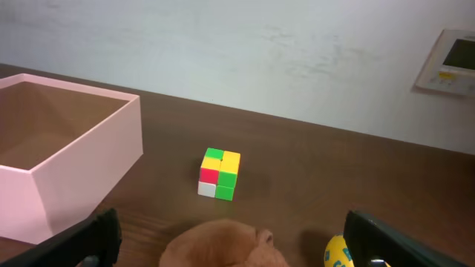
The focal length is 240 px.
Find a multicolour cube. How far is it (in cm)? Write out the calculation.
Location: (220, 165)
Edge pixels: (214, 197), (222, 151)
Size in the image = sqrt((222 - 214)^2 + (197 - 151)^2) = 47 px
True size ≈ 6.6 cm
Depth = focal length * true size / size in the image = 240 * 6.6 / 47 = 33.7 cm
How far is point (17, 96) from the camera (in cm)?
35.6
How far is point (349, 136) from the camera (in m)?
0.588
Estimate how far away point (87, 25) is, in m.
0.589
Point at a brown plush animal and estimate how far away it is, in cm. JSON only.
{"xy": [223, 243], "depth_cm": 21.3}
